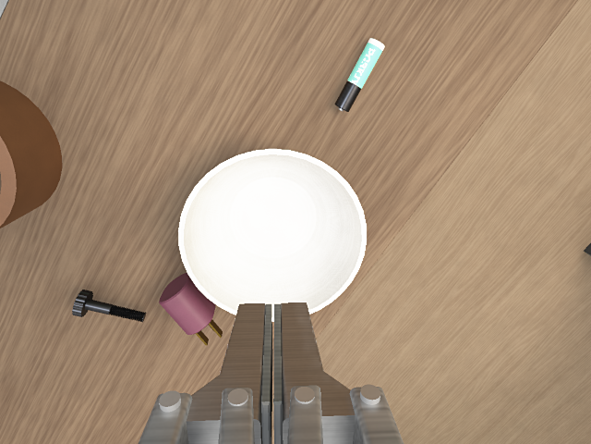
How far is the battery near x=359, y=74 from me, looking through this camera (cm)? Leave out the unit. 22.9
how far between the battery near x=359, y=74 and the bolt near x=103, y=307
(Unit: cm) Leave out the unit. 24.1
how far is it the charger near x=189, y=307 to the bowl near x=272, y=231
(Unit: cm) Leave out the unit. 7.8
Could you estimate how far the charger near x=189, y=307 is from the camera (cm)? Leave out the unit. 25.7
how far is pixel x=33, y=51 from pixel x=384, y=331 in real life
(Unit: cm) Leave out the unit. 126.3
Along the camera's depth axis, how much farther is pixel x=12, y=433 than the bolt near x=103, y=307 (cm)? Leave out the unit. 5.3
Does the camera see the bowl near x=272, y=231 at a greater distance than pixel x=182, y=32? Yep.
